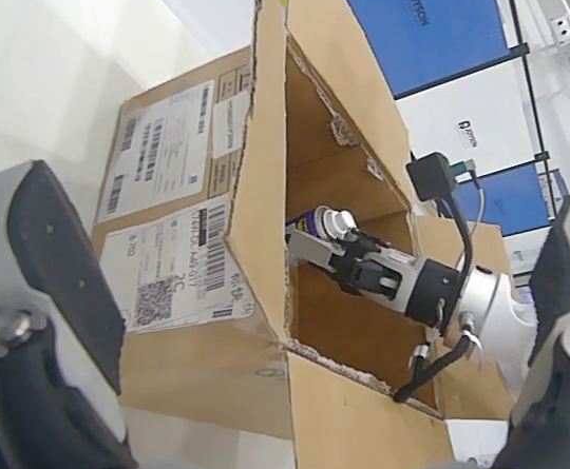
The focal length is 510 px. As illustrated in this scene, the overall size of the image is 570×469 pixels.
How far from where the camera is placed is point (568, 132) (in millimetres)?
6196

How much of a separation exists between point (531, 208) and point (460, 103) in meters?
1.969

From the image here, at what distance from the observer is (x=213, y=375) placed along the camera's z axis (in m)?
0.309

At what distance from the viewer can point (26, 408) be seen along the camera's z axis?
76 millimetres

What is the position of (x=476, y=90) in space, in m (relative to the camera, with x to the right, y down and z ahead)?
(1.350, -1.014, 3.397)

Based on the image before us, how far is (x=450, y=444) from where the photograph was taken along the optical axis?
1.520ft

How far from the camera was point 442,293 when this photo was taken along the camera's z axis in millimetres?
412

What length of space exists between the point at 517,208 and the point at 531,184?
17.53 inches

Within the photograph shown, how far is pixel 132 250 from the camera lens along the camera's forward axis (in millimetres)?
341

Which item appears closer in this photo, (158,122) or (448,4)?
(158,122)

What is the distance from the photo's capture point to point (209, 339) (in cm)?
28.8

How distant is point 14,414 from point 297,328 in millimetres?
547

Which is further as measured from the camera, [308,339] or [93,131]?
[308,339]

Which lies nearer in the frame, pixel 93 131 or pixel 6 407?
pixel 6 407

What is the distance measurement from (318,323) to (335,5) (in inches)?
13.94

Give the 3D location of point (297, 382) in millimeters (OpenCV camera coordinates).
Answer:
(6, 72, 258)

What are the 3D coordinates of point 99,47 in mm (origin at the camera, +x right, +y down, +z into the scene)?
(-157, -158, 416)

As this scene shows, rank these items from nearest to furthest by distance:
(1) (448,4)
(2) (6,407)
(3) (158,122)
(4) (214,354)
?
(2) (6,407) → (4) (214,354) → (3) (158,122) → (1) (448,4)

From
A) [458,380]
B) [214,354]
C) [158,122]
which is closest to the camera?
[214,354]

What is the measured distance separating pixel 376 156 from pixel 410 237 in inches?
4.81

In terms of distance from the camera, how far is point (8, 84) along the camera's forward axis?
334 mm

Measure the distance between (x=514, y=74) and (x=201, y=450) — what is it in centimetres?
348.1

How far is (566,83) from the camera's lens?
244.76 inches
